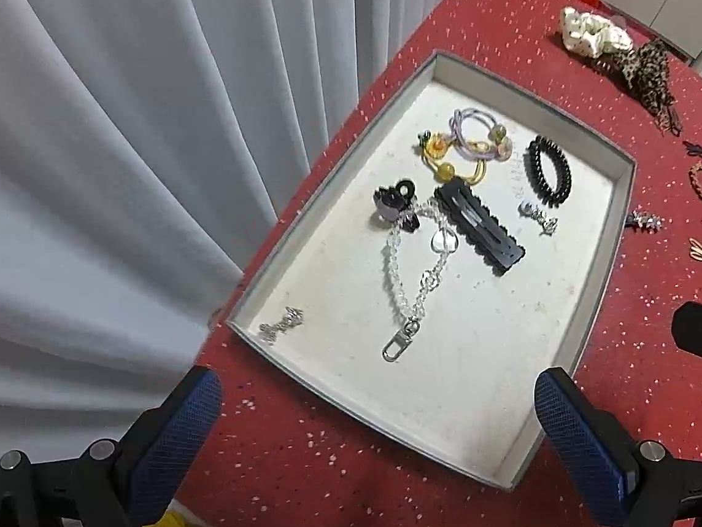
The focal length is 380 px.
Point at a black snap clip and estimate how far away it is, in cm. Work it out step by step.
Position in the image: (477, 222)
Edge pixels: (443, 184), (514, 265)
Apparent size = √((514 - 443)² + (265 - 184)²) = 108 px
True size ≈ 8.0 cm
Depth = focal length · true size / apparent size = 380 · 8.0 / 108 = 28.1 cm
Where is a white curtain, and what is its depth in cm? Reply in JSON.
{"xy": [99, 116], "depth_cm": 24.2}
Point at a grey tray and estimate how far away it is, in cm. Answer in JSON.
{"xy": [472, 349], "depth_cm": 25.1}
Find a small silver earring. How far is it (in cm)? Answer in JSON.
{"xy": [539, 215], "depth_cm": 28.3}
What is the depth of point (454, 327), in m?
0.256
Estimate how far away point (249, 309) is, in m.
0.246
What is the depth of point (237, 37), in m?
0.344
